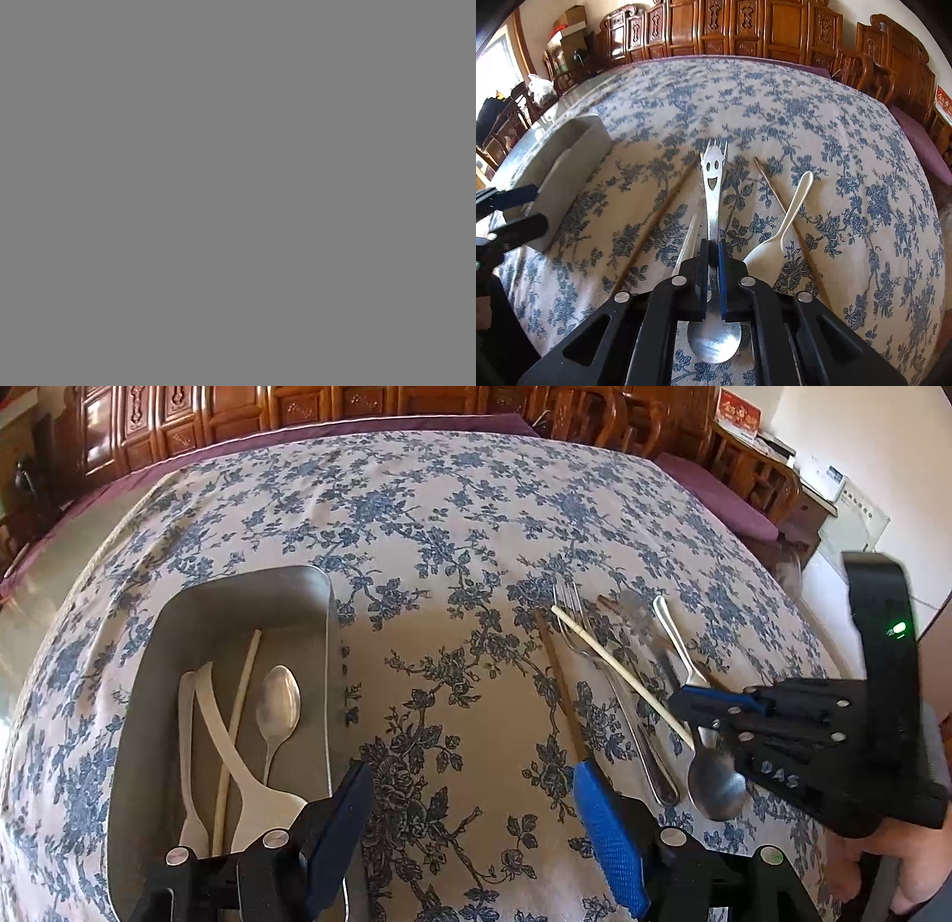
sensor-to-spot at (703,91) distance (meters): 0.320
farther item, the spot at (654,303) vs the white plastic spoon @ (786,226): white plastic spoon @ (786,226)
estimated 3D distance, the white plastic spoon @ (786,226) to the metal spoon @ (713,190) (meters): 0.071
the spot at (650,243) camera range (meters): 0.159
